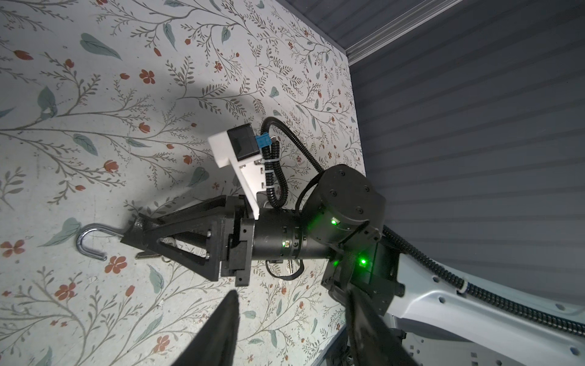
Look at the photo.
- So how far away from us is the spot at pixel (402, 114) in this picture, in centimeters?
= 65.4
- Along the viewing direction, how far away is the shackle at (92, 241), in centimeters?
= 19.5
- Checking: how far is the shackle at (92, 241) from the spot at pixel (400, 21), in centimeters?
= 84.5
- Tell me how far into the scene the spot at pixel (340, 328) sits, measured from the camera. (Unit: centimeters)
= 46.9
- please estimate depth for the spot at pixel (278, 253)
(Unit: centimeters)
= 22.4
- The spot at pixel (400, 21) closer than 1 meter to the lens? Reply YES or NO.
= YES
